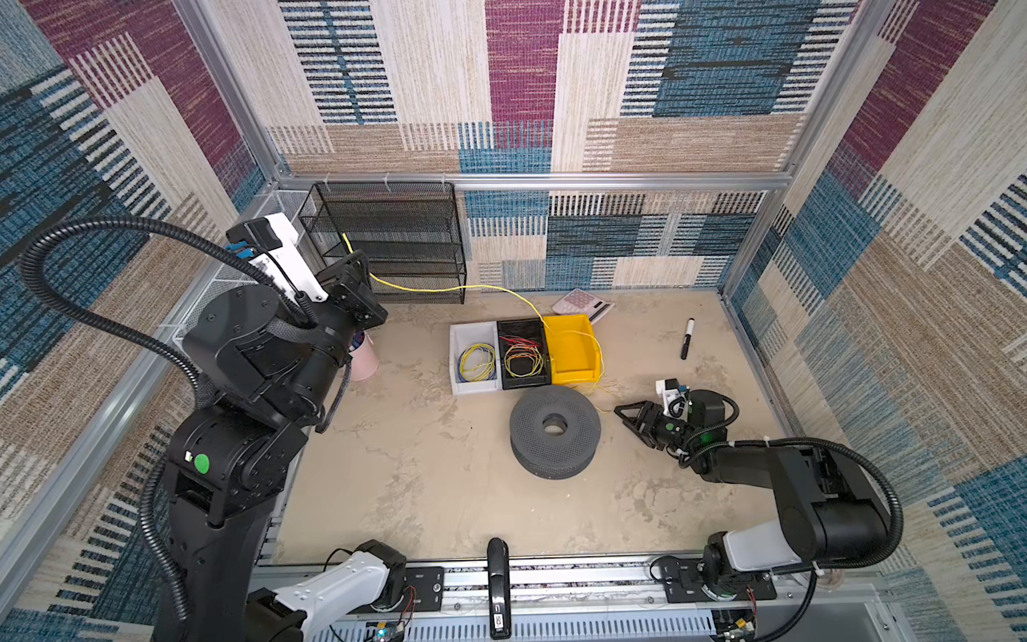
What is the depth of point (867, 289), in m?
0.777
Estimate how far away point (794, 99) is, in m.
0.870
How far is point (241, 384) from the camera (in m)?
0.302
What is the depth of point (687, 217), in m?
1.099
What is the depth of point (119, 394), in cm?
55.7
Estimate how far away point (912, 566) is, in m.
0.700
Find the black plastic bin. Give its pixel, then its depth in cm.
(522, 344), 101.1 cm
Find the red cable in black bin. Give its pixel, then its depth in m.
(522, 342), 1.008 m
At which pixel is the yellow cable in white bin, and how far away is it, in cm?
(477, 364), 101.0 cm
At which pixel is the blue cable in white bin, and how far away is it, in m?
(477, 364), 1.010 m
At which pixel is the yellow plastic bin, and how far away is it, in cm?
(569, 360), 106.7 cm
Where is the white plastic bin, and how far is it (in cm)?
(474, 358), 105.7 cm
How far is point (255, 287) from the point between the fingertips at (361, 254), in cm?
18.3
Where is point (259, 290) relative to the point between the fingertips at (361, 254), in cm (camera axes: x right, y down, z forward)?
-1.1, 6.2, -17.5
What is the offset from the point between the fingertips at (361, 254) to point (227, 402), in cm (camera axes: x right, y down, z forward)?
-6.5, 15.5, -13.5
